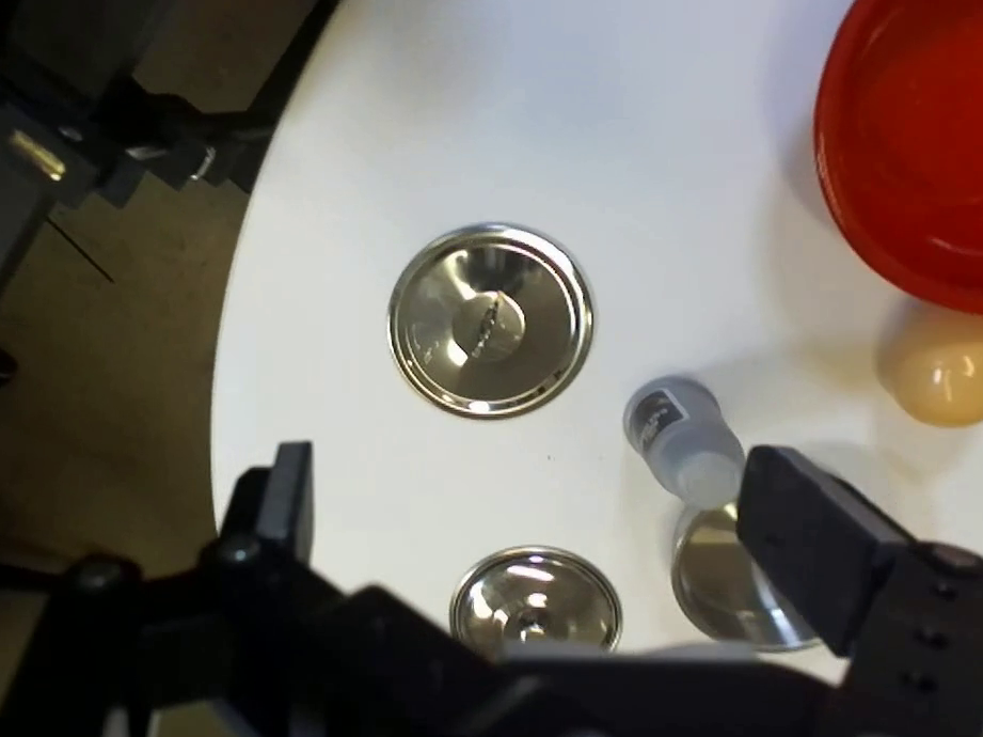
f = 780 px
1. Does the lid at (491, 318) measure less than 0.21 metres from side to side?
[A] Yes [B] No
[A]
